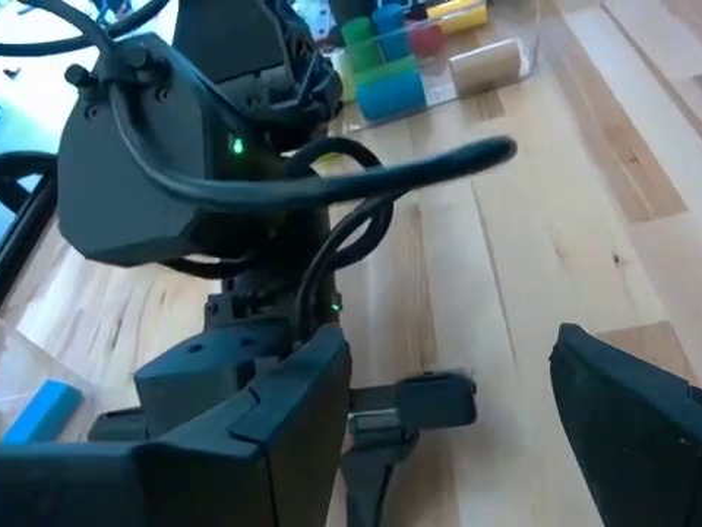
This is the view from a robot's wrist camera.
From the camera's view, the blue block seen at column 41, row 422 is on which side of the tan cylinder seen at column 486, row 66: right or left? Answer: Left.
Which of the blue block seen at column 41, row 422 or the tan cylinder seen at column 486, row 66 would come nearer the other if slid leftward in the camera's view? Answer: The tan cylinder.
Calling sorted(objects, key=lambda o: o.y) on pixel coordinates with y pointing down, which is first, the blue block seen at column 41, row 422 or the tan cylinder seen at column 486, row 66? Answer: The tan cylinder.
